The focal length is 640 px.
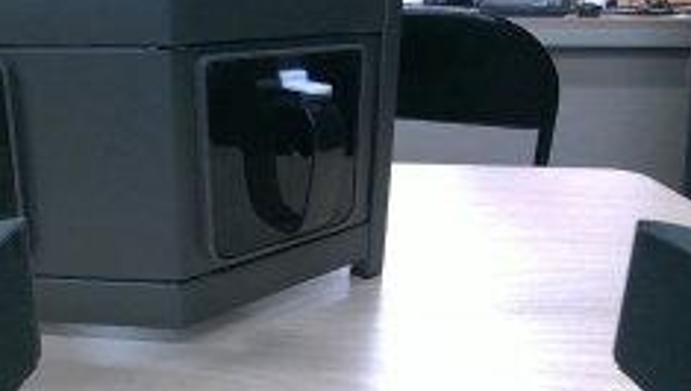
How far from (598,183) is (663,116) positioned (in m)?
1.226

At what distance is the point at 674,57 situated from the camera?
162.4cm

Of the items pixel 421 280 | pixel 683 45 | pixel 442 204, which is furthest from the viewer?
pixel 683 45

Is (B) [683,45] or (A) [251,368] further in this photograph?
(B) [683,45]

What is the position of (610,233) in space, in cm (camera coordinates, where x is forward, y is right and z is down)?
(44.9, 17.3, 2.6)

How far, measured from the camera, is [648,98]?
1.655 metres

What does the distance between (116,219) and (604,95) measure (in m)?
1.601

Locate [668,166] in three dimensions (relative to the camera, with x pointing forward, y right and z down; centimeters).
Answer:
(169.8, 79.4, -7.2)

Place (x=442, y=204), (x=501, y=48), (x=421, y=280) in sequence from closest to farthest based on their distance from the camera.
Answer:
1. (x=421, y=280)
2. (x=442, y=204)
3. (x=501, y=48)

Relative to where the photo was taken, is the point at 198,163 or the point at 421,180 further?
the point at 421,180

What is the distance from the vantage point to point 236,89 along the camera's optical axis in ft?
0.876

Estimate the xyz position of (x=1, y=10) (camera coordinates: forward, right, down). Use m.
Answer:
(0.232, -0.132, -0.071)

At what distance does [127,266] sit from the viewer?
10.29 inches

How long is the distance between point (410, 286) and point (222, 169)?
0.416 feet

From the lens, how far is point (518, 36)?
3.226ft

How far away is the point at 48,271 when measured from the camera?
26.4 centimetres

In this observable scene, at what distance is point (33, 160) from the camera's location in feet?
0.816

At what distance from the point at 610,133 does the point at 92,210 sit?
5.340ft

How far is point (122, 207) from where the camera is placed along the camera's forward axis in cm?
25.5

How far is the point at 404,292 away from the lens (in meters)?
0.333

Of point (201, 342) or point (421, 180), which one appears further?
point (421, 180)

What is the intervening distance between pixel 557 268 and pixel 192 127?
0.756ft

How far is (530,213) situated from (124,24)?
0.341 metres
